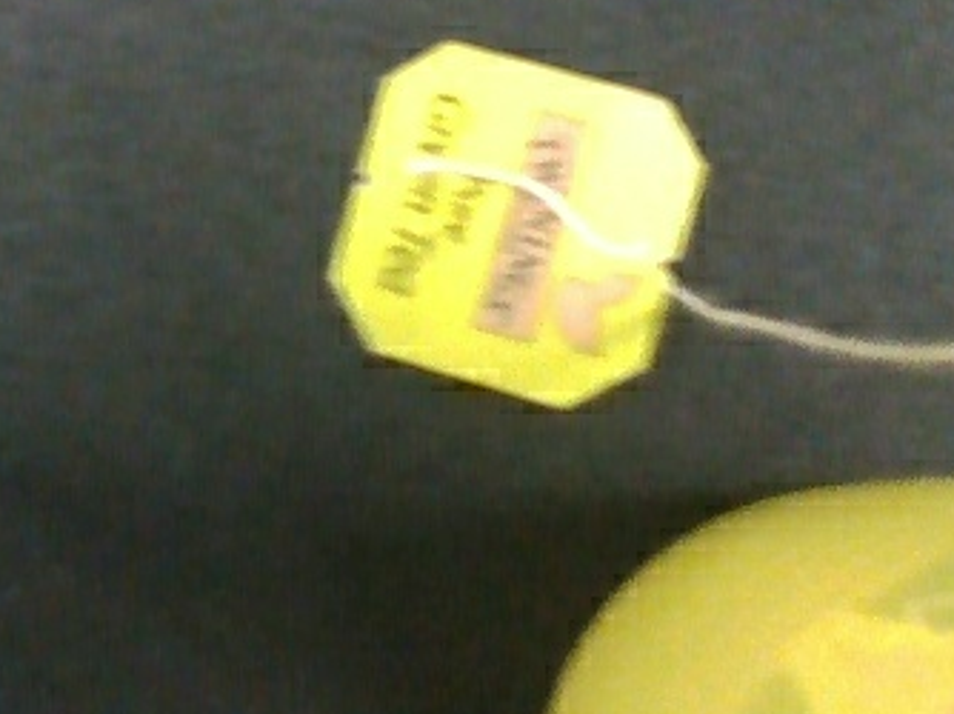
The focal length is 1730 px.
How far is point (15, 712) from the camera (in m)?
0.156
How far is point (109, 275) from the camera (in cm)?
15.6
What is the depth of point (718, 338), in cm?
15.5
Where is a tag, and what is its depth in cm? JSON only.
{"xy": [461, 278], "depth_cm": 15.5}
